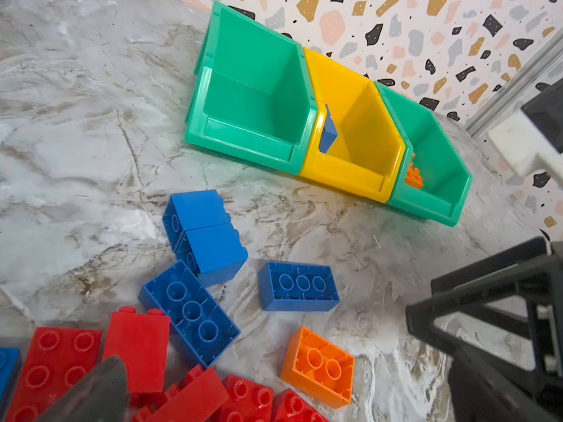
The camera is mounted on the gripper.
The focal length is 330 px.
With the yellow container near <366, 116> held still, would the gripper need to move right to line up with it? Return a boolean. true
Does the orange lego near <320, 364> lie farther from the camera than the yellow container near <366, 116>, or closer to it? closer
To withdraw sideways from the orange lego near <320, 364>, should the gripper move to the left or to the right? left
Does the gripper overshoot the blue brick near <297, 287> with its fingertips when it advances 6.9 centimetres in its pointing direction? Return a boolean. false
